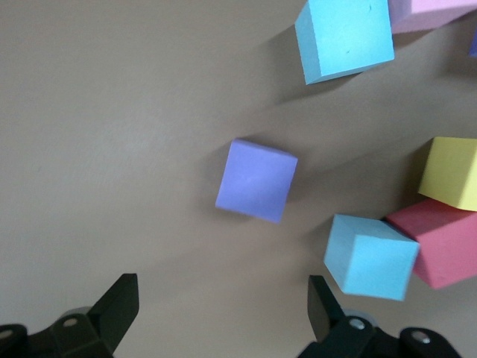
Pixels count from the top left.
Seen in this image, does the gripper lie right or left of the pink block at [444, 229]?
left
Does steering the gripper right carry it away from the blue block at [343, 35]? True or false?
false
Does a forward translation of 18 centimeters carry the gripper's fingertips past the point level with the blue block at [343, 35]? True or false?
true
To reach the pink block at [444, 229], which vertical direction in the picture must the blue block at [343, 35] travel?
down
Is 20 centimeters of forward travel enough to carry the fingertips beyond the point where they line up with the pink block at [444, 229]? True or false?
true
